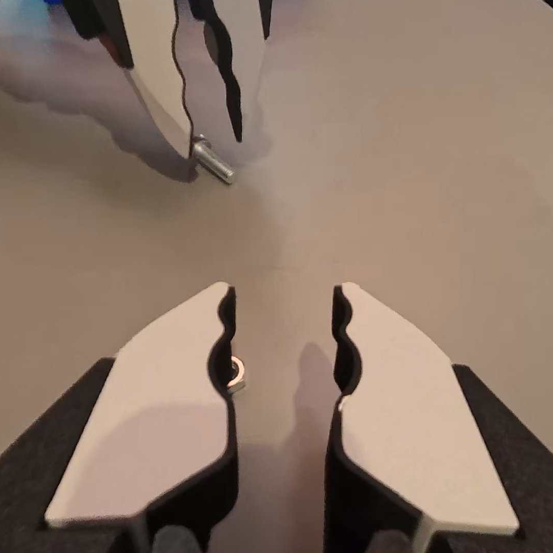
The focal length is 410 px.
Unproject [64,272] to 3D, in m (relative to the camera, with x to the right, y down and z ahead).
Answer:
(-0.120, -0.001, 0.239)

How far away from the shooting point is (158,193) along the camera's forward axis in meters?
0.279

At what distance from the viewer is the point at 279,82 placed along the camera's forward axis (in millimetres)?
355

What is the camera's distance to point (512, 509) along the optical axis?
0.060 meters

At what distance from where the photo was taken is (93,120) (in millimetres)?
328

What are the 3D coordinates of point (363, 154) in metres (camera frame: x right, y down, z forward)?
(0.061, -0.083, 0.297)

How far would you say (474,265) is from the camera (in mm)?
236

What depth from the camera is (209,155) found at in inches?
11.17

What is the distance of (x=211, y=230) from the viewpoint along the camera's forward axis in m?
0.257

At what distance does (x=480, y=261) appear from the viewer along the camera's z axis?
238 mm

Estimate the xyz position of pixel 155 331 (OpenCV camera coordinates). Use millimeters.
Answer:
(-30, 14, 102)

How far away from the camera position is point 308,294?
0.743 ft
